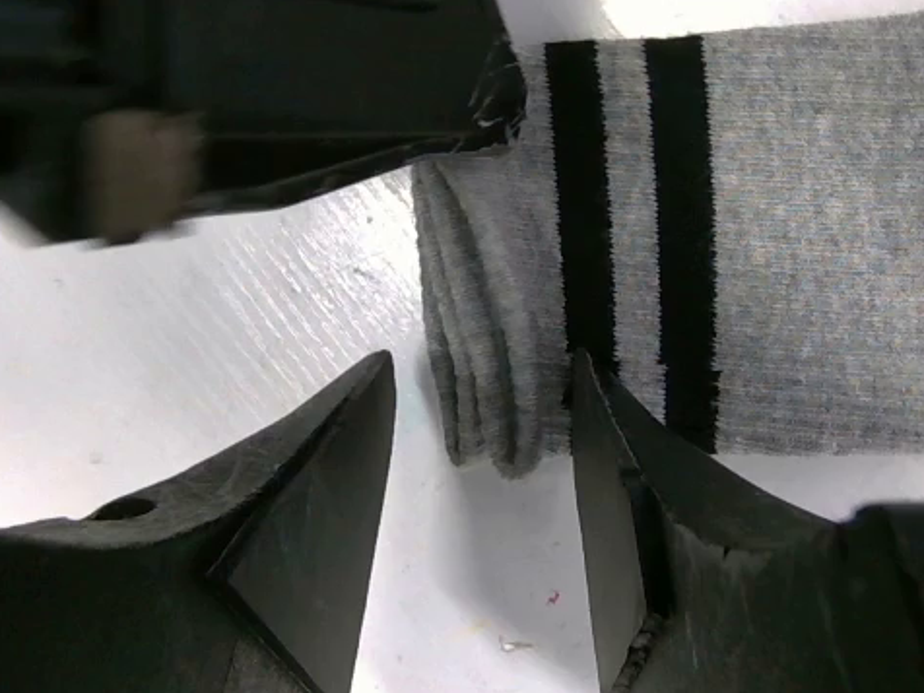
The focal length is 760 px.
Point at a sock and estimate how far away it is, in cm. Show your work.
Location: (825, 237)
Opposite edges: (760, 29), (774, 450)
Apparent span = √((774 - 760)² + (450 - 29)²) = 421 px
Physical span ≈ 8.0 cm
Depth = focal length · physical span / apparent span = 760 · 8.0 / 421 = 14.4 cm
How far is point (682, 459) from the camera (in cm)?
9.3
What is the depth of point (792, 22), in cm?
13.9
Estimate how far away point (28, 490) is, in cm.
18.8
